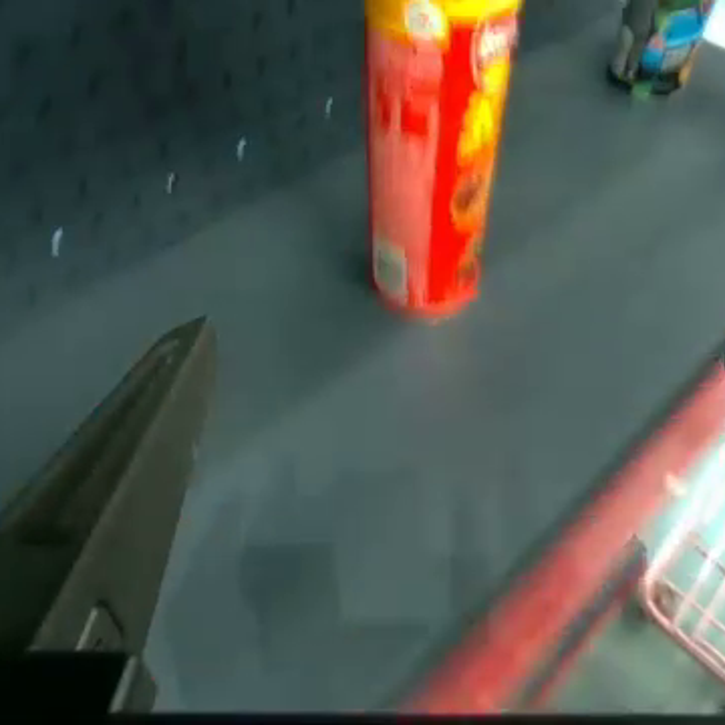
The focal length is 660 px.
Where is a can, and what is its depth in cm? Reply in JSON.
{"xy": [440, 41], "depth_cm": 26.0}
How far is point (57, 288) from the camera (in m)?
0.370
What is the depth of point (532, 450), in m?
0.325
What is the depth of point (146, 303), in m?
0.378
